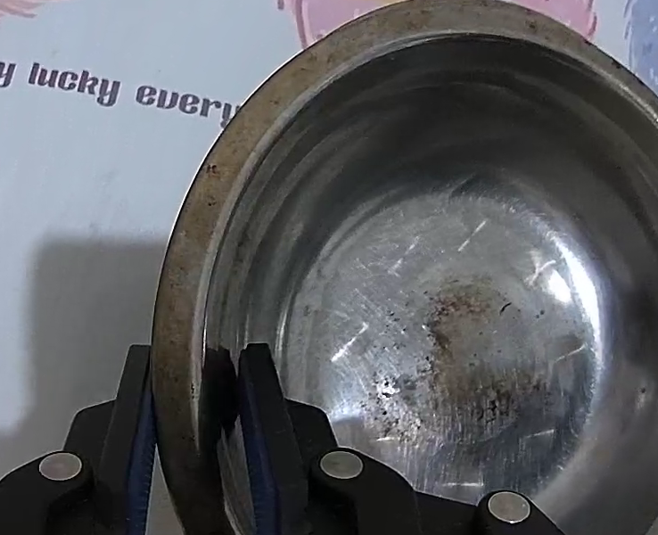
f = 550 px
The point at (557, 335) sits 18.3 cm from the camera.
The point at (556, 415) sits 18.0 cm from the camera.
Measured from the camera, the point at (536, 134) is 16.5 cm away.
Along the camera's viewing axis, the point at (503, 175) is 17.6 cm out.
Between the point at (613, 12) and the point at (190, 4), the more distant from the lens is the point at (613, 12).
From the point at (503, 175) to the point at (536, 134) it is 1.8 cm.
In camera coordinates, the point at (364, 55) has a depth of 12.8 cm.
